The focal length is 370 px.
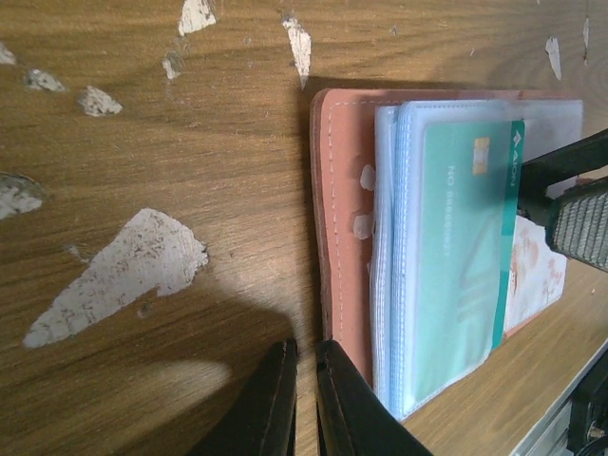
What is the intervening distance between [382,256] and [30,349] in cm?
7.6

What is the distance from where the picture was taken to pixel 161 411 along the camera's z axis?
80 mm

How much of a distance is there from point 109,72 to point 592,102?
0.23m

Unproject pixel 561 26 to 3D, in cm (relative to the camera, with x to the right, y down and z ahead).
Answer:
(11.1, -8.8, 15.8)

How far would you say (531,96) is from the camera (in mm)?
152

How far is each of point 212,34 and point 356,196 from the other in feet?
0.16

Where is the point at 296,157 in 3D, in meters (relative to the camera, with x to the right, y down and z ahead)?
(-0.001, -0.018, 0.089)

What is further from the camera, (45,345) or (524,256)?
(524,256)

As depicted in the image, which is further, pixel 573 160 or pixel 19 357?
pixel 573 160

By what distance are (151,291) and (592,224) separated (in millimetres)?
110

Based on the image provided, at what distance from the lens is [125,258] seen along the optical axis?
2.76 inches

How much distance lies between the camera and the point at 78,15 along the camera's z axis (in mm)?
60

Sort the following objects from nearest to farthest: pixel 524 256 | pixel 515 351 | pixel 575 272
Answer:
pixel 524 256 < pixel 515 351 < pixel 575 272

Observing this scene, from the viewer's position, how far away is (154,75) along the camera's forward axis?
0.222 ft

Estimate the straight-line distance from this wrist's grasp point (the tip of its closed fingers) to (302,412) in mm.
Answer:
19

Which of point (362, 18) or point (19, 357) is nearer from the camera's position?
point (19, 357)

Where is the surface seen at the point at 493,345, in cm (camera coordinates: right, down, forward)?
(7.3, 4.3, 14.1)

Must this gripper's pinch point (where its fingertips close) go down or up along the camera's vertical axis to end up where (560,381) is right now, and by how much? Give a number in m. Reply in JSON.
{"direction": "down", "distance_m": 0.064}

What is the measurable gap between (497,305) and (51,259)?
0.14 meters

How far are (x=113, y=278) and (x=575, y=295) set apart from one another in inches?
10.37

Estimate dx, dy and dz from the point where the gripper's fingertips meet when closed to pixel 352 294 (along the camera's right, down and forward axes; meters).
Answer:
(0.013, -0.018, 0.004)

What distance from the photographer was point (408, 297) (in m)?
0.10

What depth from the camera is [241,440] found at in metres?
0.05

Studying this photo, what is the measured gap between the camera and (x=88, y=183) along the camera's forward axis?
64mm

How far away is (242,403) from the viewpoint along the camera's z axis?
0.06 metres

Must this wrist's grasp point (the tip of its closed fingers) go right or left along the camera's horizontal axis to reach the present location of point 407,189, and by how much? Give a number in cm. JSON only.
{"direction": "right", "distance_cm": 2.5}

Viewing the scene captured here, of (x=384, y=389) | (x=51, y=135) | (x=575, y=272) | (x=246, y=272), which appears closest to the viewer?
(x=51, y=135)
